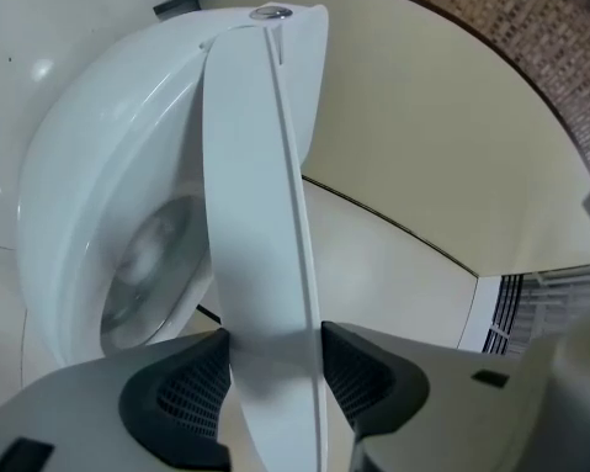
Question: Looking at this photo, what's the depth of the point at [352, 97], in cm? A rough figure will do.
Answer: In this image, the depth of the point at [352, 97] is roughly 47 cm.

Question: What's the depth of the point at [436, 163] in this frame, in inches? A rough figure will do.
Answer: The z-distance from the camera to the point at [436, 163] is 21 in.

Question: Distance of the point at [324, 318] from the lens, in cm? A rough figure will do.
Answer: The point at [324, 318] sits 86 cm from the camera.

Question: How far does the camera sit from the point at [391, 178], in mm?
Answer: From the lens, the point at [391, 178] is about 707 mm away.

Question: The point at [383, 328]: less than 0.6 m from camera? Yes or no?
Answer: No

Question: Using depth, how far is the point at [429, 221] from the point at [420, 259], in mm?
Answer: Measured point to point, the point at [429, 221] and the point at [420, 259] are 271 mm apart.

